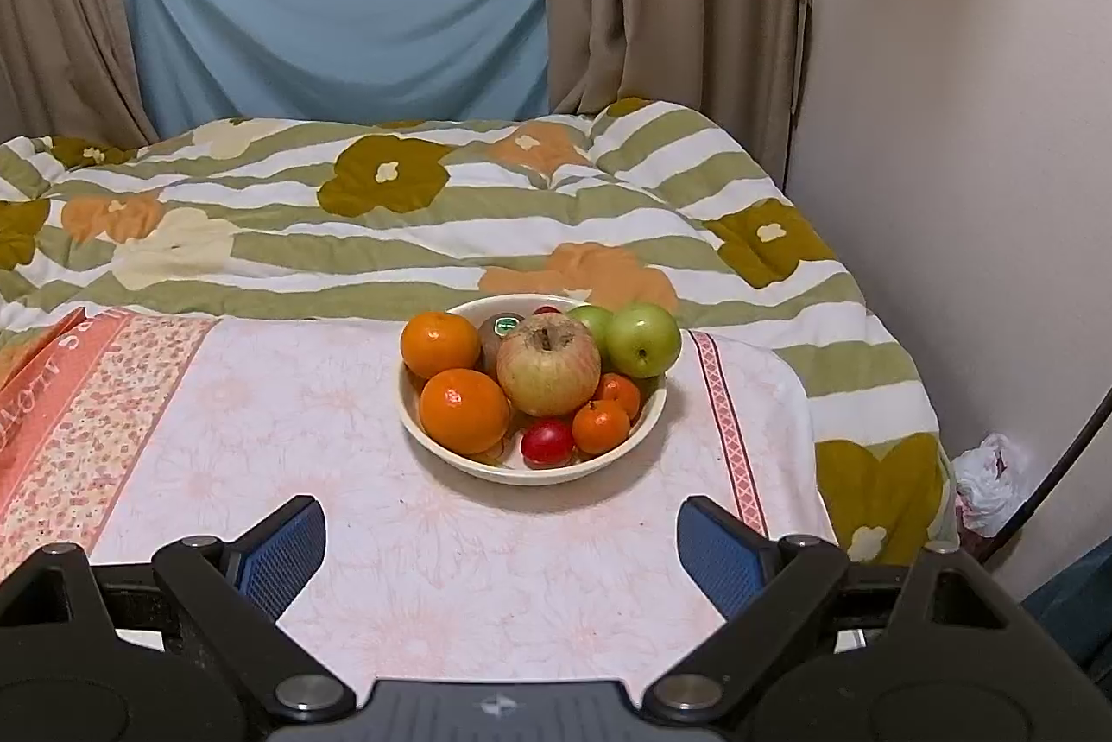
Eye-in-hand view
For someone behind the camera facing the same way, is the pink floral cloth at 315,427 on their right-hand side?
No.
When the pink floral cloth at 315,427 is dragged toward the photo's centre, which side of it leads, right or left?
Right.
